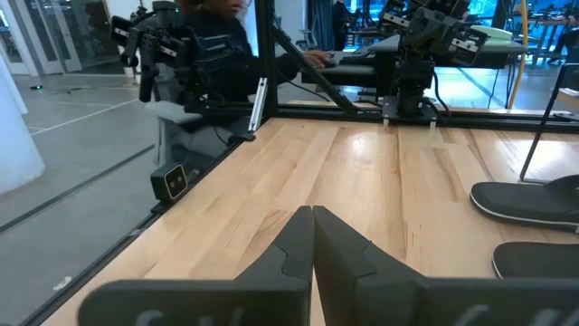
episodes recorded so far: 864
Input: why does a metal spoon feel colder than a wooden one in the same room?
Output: metal conducts heat away from your hand faster than wood does.
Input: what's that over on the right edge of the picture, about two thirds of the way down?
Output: it's a pair of flat, dark things with rounded ends, though i can't say for sure what they are.
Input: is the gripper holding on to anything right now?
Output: no, its jaws look closed with nothing between them.
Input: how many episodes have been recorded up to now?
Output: 864 episodes
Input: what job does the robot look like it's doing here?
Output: it's hard to tell from this one shot, but it seems to be working at a wooden tabletop with a few dark items on it.
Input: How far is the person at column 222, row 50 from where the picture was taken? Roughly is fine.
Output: The depth is 96 centimetres.
